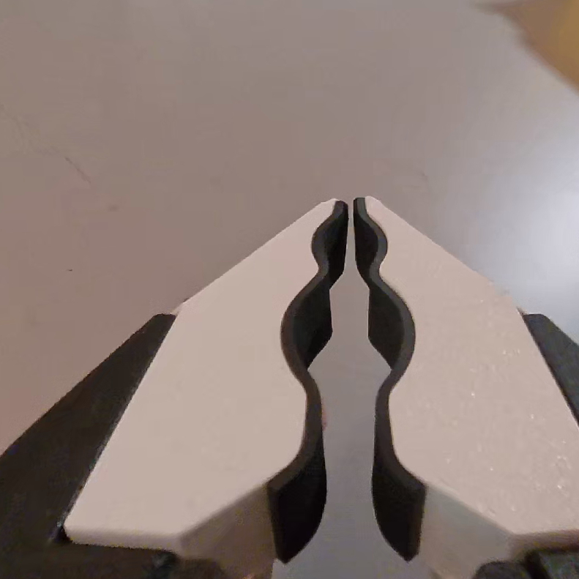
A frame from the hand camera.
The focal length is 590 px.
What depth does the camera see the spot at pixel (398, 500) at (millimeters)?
approximately 75 millimeters

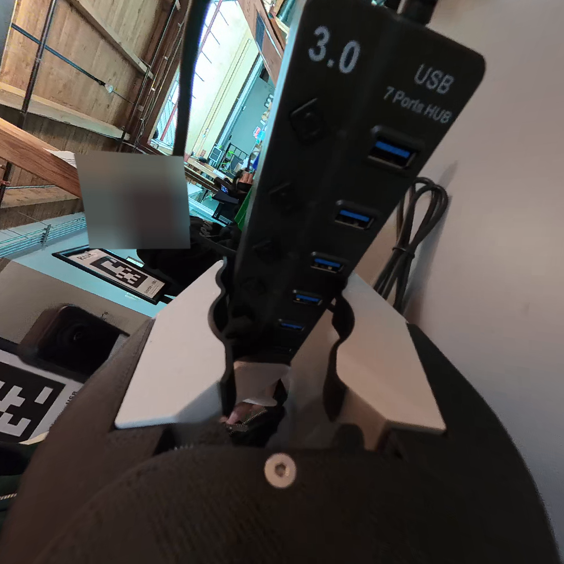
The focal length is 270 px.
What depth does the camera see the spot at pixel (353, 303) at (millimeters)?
approximately 99 millimeters

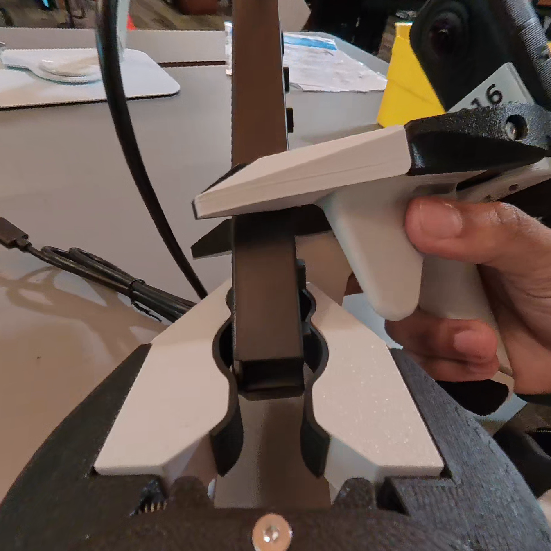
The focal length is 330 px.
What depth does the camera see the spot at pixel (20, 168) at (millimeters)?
approximately 293 millimeters

